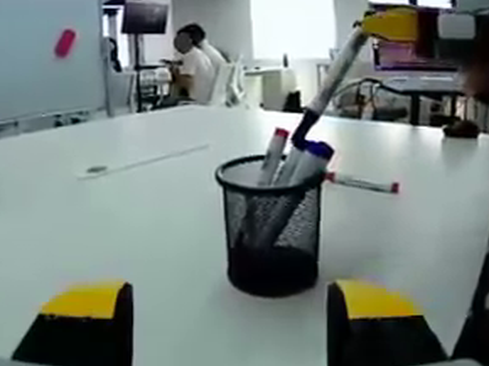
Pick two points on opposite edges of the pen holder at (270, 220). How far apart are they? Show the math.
Physical size ≈ 7.6 cm
Edges: (225, 226), (319, 226)
Size in the image = 319 - 225 = 94 px
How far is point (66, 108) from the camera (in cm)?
139.3
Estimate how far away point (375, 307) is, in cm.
8.6
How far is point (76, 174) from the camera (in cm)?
62.1
